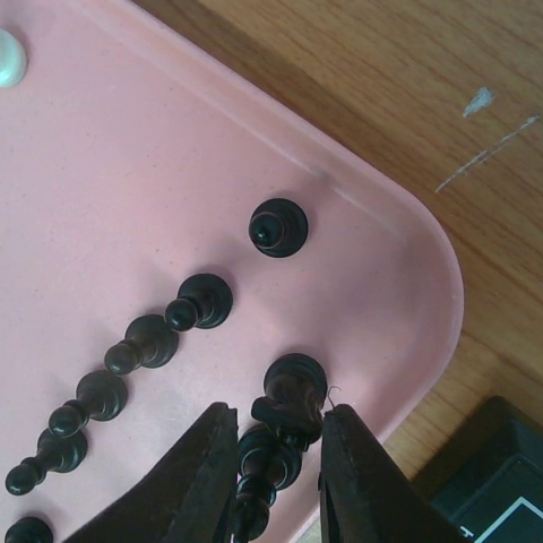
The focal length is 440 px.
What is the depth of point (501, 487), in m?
0.106
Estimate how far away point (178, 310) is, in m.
0.106
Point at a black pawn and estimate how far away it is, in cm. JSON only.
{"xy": [101, 395], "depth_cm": 13.0}
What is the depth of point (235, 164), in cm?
12.0
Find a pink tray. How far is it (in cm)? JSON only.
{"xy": [111, 180], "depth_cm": 12.8}
